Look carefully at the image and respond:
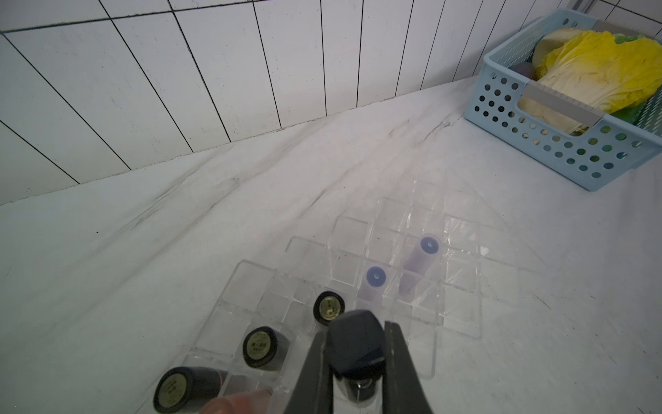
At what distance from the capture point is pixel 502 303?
21.4cm

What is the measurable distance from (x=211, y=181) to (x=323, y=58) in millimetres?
211

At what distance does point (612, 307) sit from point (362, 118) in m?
0.332

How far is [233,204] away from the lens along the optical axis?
26.0 cm

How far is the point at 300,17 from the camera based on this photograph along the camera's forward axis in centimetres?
27.3

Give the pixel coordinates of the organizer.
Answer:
(462, 287)

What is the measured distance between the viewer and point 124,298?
206 millimetres

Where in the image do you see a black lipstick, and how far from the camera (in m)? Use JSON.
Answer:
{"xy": [356, 348], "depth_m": 0.072}

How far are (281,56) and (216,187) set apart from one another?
0.173 metres

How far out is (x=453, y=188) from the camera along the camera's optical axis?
11.07 inches

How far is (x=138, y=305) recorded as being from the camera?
0.203 meters

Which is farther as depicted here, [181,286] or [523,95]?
[523,95]

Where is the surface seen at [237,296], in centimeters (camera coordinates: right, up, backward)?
(-9.5, -7.5, -20.9)

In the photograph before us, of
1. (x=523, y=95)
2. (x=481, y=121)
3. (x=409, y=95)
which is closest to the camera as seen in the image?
(x=523, y=95)

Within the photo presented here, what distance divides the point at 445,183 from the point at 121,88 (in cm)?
37.7

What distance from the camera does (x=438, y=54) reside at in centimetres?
39.3

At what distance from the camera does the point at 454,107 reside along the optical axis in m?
0.367

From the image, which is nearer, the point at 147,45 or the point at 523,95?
the point at 147,45

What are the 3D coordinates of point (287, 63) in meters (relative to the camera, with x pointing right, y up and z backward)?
(-0.072, 0.176, -0.303)
